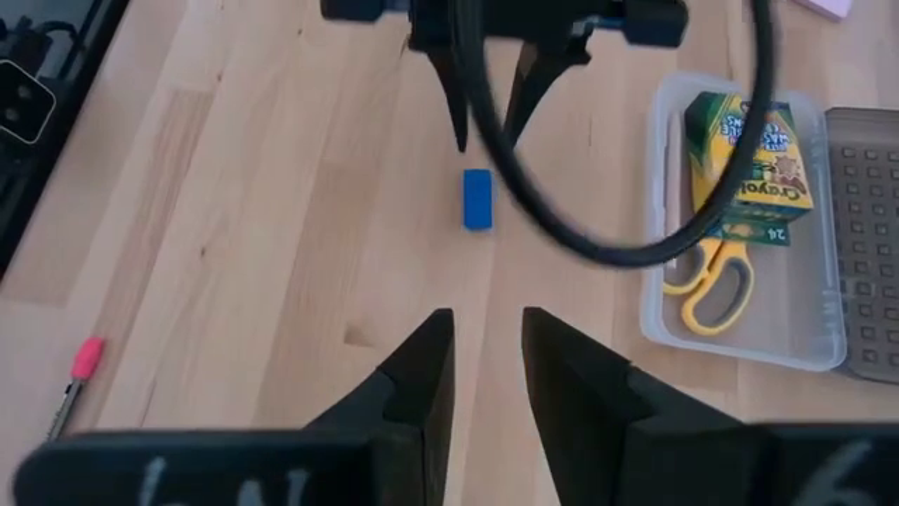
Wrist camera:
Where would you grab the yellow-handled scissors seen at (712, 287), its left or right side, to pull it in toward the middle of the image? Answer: left
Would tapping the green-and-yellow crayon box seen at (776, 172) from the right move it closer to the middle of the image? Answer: yes
